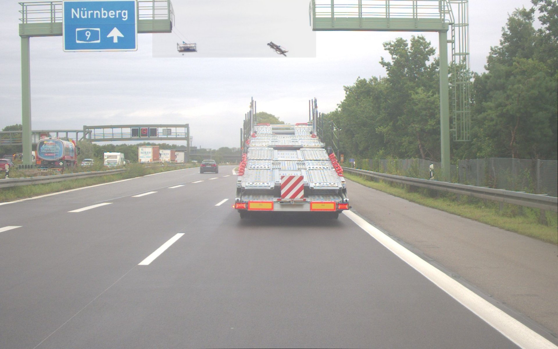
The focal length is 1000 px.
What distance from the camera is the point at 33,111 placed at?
4419 centimetres

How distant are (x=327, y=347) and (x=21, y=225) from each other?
1449 cm

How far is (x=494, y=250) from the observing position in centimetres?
1659

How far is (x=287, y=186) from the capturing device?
21.2 meters

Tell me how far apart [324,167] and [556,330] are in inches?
630

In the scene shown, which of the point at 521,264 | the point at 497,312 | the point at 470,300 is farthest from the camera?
the point at 521,264

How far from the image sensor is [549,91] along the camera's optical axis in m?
37.0

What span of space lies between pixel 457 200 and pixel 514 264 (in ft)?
60.1

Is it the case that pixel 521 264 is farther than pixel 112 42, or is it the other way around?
pixel 112 42

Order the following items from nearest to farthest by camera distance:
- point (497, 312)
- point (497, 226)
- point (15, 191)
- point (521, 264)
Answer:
point (497, 312)
point (521, 264)
point (497, 226)
point (15, 191)

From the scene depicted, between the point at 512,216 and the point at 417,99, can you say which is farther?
the point at 417,99

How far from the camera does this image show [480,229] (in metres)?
21.3

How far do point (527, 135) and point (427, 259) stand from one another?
2558 cm

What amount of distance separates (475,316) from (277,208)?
11.7 meters

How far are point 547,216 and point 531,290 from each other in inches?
441

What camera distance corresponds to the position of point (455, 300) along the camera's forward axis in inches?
428

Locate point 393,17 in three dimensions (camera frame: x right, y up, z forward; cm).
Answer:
(522, 685, 4464)

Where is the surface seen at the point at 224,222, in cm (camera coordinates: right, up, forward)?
(-113, -108, 2119)

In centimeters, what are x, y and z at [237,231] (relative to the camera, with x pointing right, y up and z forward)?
(-80, -120, 2013)

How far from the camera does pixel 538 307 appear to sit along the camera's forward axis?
10086 mm

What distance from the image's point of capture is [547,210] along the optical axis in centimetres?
2451

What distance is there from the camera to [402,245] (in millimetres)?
17385

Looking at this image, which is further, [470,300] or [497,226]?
[497,226]
